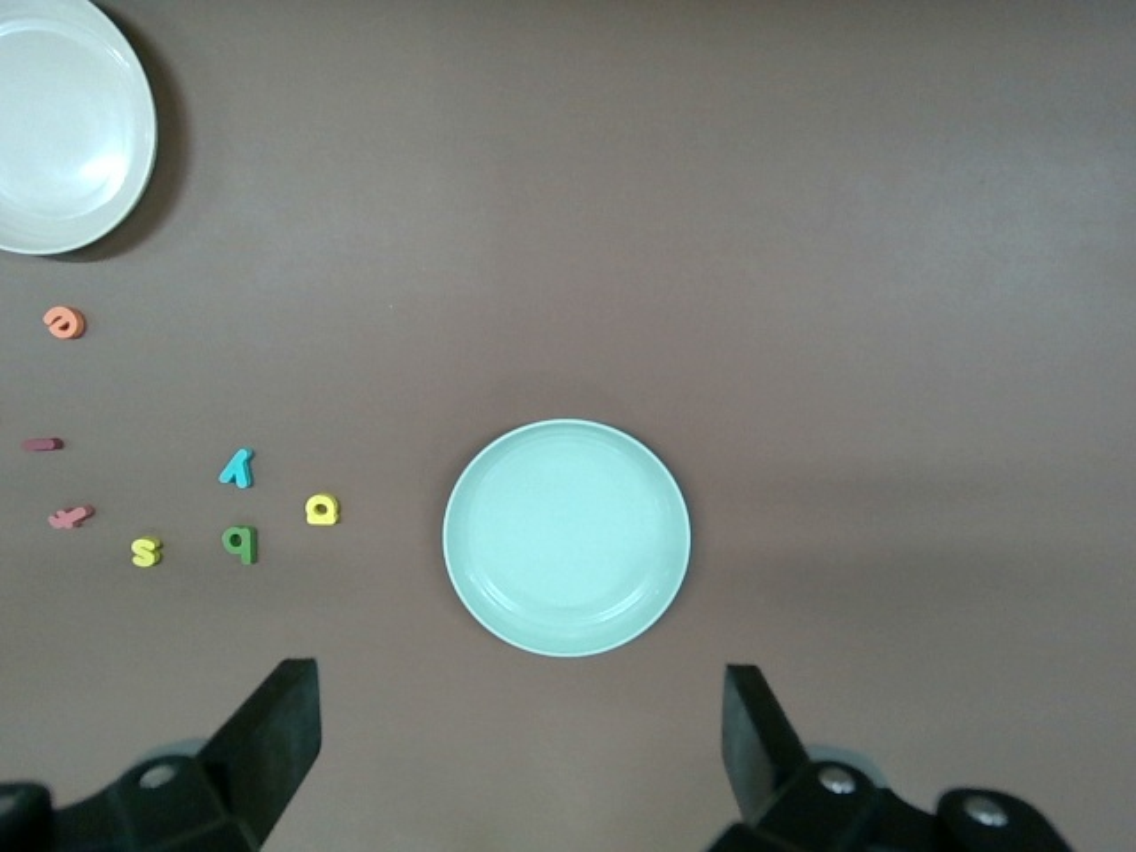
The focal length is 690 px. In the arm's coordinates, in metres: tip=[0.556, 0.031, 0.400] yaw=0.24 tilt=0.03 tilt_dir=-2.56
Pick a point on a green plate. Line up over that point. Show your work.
Green plate: pixel (565, 531)
Going straight down, the gripper lands at: (569, 440)
Offset right in the image ≈ -0.004 m
Offset up in the image ≈ -0.077 m
Image right, in the arm's axes = (cos(yaw), sin(yaw)) = (cos(0.24), sin(0.24)) = (0.971, 0.238)
Image up, in the arm's axes = (-sin(yaw), cos(yaw)) = (-0.238, 0.971)
Move = offset right * image right + offset up * image up = -0.004 * (0.971, 0.238) + (-0.077) * (-0.238, 0.971) = (0.014, -0.076) m
Goal = tip + move = (0.556, 0.031) + (0.014, -0.076) = (0.570, -0.045) m
Distance to move = sqrt(0.014^2 + (-0.076)^2) = 0.077 m
Lined up before moving (within 0.02 m)? 0.077 >= 0.02, so no
